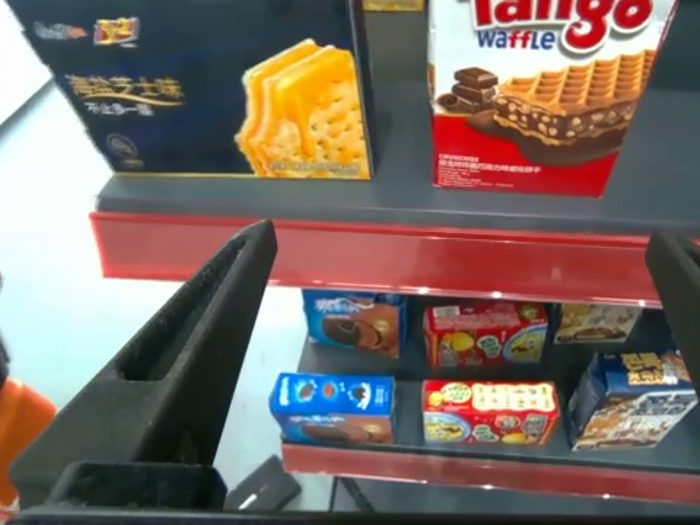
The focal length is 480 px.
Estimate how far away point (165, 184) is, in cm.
28.5
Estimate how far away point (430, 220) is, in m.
0.268
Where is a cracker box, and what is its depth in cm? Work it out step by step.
Pixel: (219, 88)
Edge pixels: (63, 89), (362, 89)
Apparent span = 362 − 63 = 299 px
Actual span ≈ 15.9 cm
Depth = focal length × actual span / apparent span = 480 × 15.9 / 299 = 25.5 cm
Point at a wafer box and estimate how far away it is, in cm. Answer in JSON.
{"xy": [549, 88], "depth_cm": 22.0}
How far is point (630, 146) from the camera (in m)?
0.303
